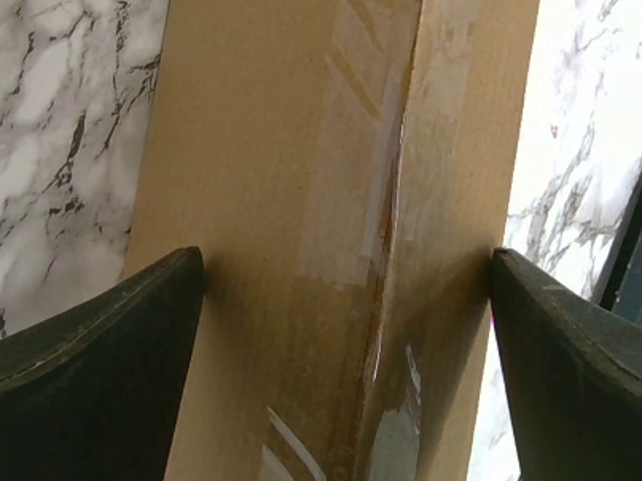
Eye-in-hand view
The distance from the gripper fingertips to the box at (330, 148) is what?
3.6 centimetres
